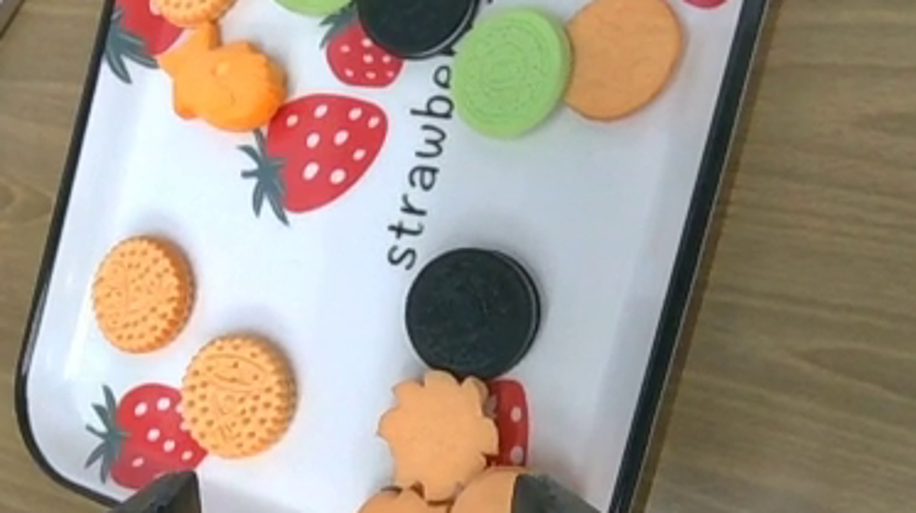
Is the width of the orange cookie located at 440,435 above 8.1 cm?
Nope

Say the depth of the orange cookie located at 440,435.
Somewhere near 32.6 cm.

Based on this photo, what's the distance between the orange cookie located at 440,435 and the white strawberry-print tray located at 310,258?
Looks like 9.1 cm.

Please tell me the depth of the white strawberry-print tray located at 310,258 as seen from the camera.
Approximately 37.2 cm.

